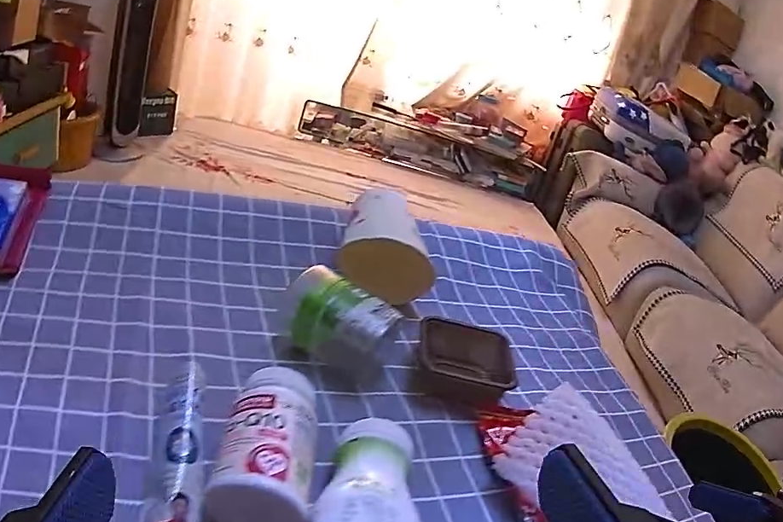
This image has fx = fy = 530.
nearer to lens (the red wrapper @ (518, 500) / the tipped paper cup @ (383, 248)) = red wrapper
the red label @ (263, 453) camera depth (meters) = 0.225
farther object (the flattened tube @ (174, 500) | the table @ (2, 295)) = table
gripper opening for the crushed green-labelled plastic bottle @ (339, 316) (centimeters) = 7.3
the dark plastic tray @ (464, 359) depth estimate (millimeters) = 354
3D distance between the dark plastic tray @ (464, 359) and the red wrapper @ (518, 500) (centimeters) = 10.6
